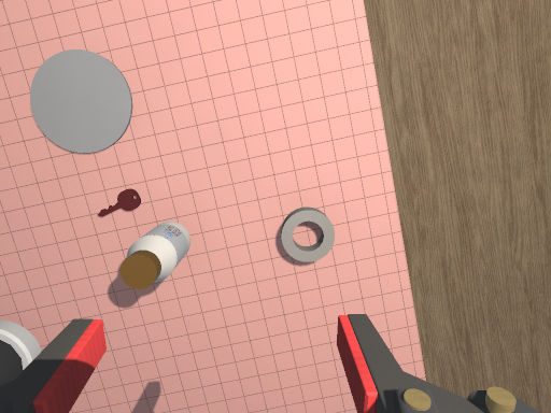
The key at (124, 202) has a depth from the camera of 398 mm.
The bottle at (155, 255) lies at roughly 321 mm from the camera.
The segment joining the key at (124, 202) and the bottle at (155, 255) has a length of 106 mm.
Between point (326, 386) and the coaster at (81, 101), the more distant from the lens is point (326, 386).
